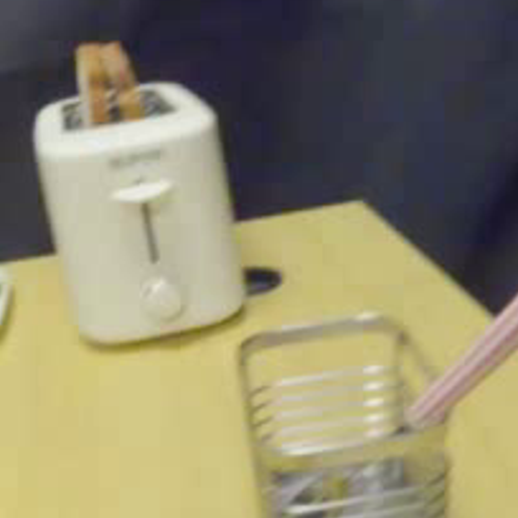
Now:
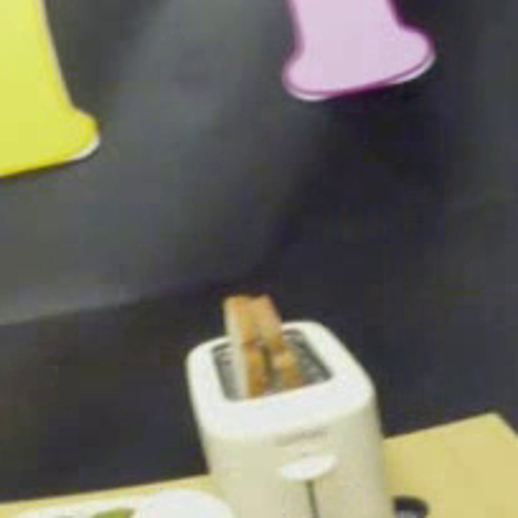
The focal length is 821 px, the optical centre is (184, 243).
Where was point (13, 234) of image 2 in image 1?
out of view
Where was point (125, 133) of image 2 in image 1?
out of view
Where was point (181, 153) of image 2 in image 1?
out of view
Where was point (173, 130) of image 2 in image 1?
out of view
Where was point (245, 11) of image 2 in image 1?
out of view
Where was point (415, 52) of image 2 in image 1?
out of view
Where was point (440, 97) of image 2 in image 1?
out of view
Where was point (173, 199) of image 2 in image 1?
out of view
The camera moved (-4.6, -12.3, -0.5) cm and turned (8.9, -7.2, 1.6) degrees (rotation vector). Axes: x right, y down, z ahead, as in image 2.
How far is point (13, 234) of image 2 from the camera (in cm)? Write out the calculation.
Same point in image 1: out of view, so can't triangulate
Depth ≈ 84.0 cm
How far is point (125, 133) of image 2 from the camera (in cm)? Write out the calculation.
Same point in image 1: out of view, so can't triangulate
Depth ≈ 83.2 cm
